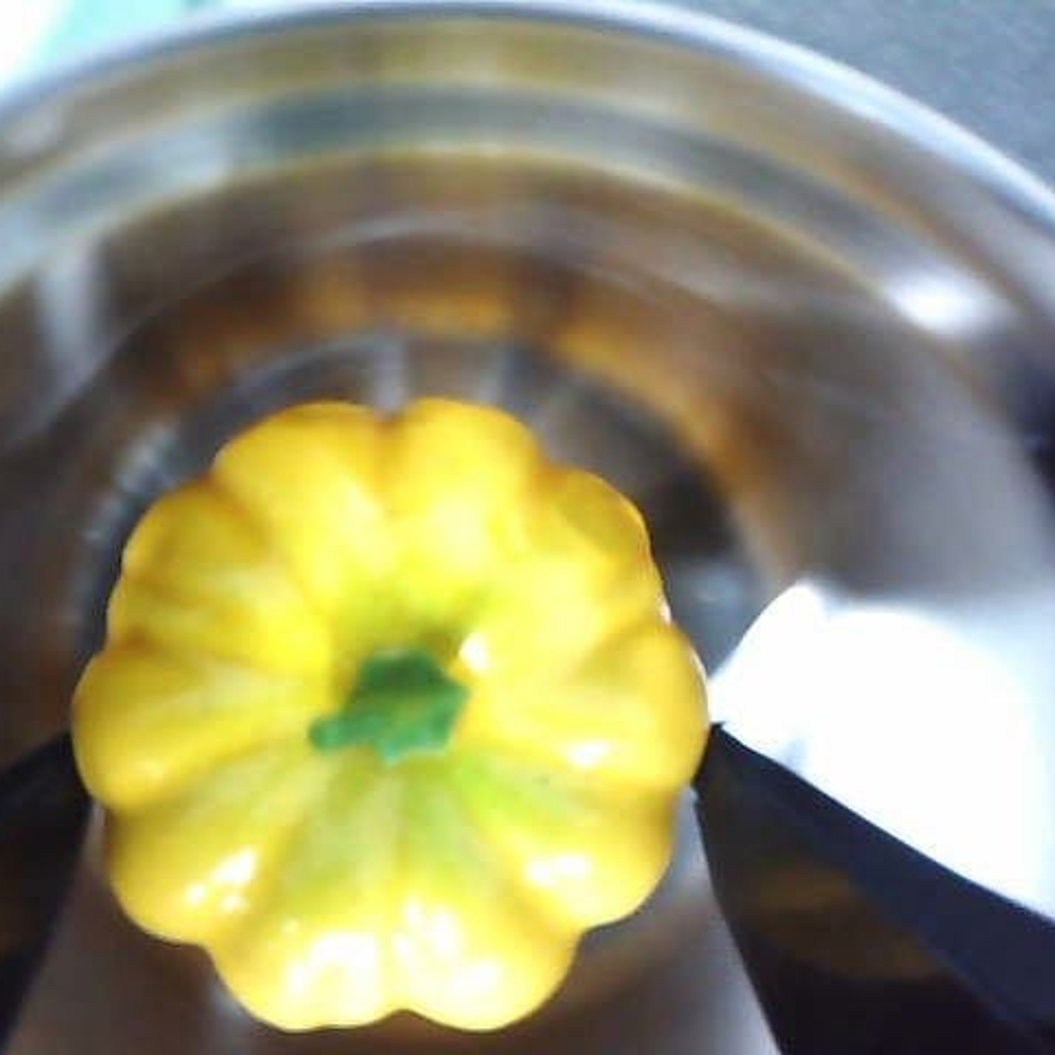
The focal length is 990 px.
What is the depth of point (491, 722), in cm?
10.1
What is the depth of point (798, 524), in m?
0.166
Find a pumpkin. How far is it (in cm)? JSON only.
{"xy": [390, 708], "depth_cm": 9.7}
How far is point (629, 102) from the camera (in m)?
0.123
